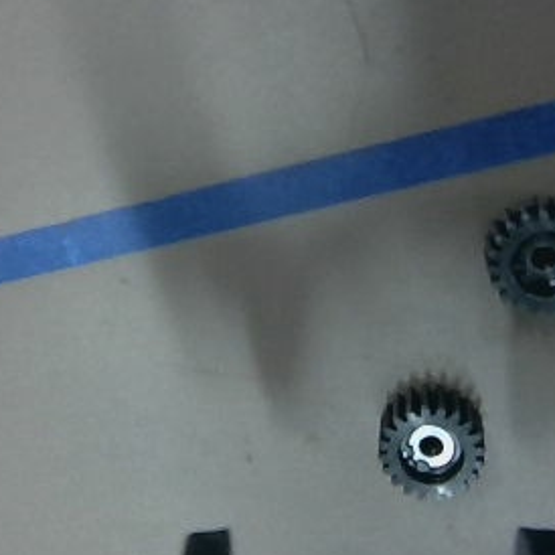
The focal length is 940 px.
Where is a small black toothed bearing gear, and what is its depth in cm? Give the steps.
Position in the image: (430, 424)
Endpoints: (432, 377), (432, 495)
Apparent span = 495 − 377 = 118 px
Actual span ≈ 2.5 cm
Depth = focal length × actual span ÷ apparent span = 940 × 2.5 ÷ 118 = 19.9 cm
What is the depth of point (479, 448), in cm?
19.7
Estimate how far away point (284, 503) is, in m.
0.211
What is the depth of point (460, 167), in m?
0.184
